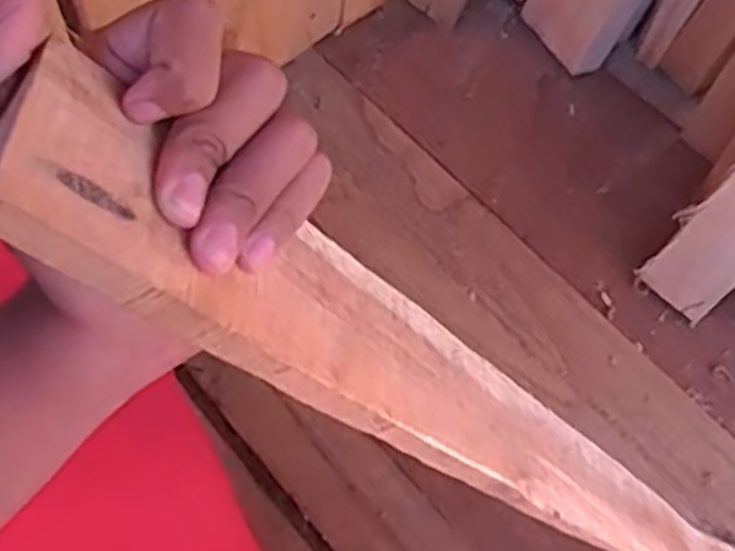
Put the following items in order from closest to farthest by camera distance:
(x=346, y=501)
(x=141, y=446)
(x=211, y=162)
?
(x=211, y=162) → (x=141, y=446) → (x=346, y=501)

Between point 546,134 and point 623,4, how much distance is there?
0.427 ft

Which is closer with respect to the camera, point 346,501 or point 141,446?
point 141,446

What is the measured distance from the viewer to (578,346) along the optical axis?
67.8 centimetres

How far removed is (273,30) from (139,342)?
19.85 inches

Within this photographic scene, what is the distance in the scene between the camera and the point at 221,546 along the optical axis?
0.512 metres

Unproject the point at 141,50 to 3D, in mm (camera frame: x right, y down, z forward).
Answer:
(-65, -65, 245)

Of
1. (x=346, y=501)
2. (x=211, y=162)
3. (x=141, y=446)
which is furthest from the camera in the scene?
(x=346, y=501)

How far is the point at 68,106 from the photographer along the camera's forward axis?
234 mm

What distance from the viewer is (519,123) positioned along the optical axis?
768 millimetres

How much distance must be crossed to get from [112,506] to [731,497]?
424 mm

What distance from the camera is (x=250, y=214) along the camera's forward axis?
26.4 cm

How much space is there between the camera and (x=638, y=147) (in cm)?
76.6

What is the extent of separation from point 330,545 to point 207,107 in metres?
0.410

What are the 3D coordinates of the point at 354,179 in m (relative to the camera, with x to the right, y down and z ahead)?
(-0.011, -0.081, 0.713)

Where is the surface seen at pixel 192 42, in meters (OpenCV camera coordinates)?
(-0.050, -0.066, 0.240)

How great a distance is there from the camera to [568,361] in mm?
674

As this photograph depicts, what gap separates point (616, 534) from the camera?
0.405 m

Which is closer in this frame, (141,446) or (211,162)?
(211,162)

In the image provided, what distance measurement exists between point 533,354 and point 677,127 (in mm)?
265

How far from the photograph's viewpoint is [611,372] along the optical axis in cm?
67.3

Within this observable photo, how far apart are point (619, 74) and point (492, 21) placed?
129 mm
